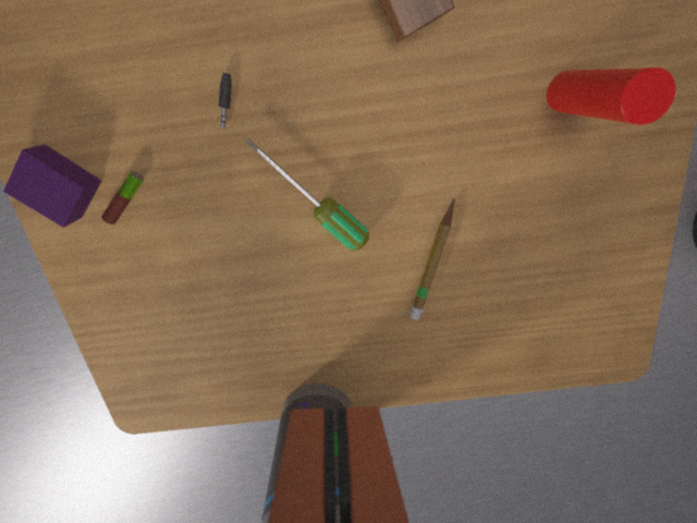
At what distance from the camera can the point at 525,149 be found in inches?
11.97

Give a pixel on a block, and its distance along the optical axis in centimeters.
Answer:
(51, 184), 28.7 centimeters

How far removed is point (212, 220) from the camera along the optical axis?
32.4 cm

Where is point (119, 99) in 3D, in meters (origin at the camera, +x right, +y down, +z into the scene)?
(-0.157, -0.111, 0.289)

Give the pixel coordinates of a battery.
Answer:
[122, 197]

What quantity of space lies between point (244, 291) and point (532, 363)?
0.859 ft

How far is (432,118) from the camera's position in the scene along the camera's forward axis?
0.967ft

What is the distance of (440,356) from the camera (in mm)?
376

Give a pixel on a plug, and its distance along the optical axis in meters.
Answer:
(224, 97), 0.281 meters

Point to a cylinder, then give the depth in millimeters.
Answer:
(613, 94), 216 millimeters

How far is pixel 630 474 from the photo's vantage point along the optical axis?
0.438m

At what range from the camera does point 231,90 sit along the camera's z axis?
287 mm

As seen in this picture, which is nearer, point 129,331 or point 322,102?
point 322,102

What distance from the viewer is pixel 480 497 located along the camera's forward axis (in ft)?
1.478

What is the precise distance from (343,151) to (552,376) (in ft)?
0.909

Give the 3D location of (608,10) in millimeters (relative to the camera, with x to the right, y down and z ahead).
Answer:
(166, -160, 269)

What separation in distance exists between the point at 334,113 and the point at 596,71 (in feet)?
0.527

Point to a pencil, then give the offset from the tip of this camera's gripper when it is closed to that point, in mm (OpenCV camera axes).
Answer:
[431, 264], offset (68, -34, 250)

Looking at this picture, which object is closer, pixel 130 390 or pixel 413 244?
pixel 413 244

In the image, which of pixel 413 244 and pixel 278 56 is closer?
pixel 278 56

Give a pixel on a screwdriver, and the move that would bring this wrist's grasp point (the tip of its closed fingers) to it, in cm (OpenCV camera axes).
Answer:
[328,213], offset (-1.2, -7.0, 22.1)

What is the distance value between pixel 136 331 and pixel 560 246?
0.359 meters

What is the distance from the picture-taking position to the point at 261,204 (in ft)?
1.046
